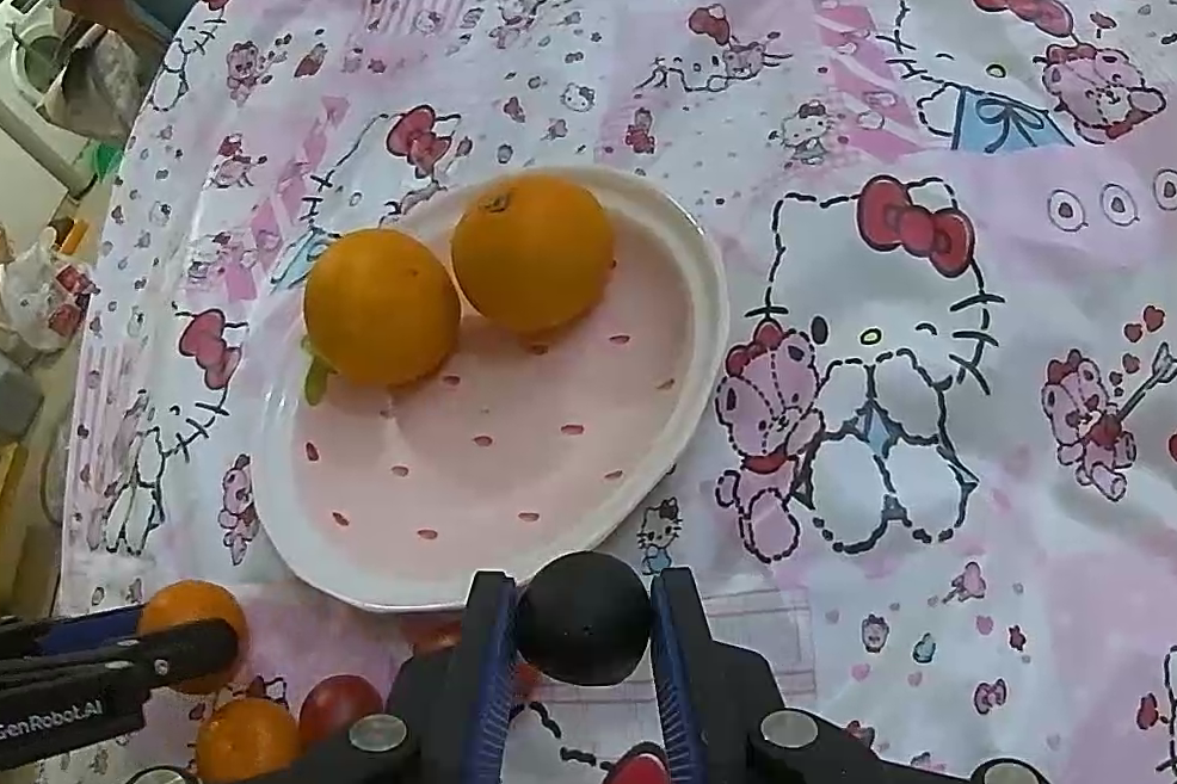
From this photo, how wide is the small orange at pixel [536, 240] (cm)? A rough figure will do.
Close to 6 centimeters.
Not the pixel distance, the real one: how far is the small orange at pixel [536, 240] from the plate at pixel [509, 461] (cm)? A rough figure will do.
I get 8 centimeters.
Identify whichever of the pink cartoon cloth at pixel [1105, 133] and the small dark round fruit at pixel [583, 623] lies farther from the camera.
My answer is the pink cartoon cloth.
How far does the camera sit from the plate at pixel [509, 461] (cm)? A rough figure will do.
Somewhere near 27 centimeters.
